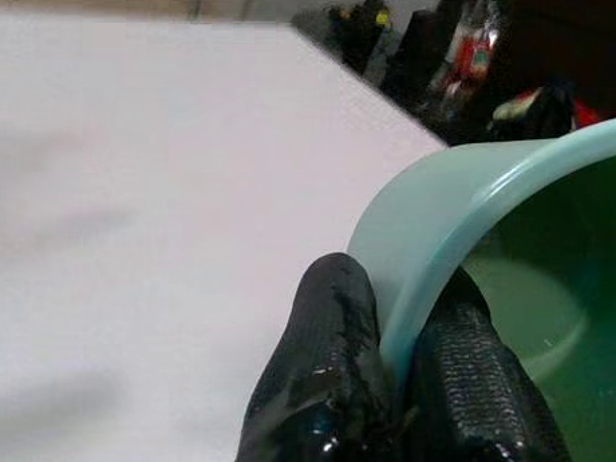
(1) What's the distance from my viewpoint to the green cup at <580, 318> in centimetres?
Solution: 14.8
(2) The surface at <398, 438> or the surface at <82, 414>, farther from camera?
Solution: surface at <82, 414>
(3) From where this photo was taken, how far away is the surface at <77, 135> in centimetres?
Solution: 38.6
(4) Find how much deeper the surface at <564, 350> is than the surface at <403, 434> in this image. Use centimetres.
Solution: 8.3
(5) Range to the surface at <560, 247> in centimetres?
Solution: 14.1
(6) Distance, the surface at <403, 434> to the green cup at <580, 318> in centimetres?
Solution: 10.5
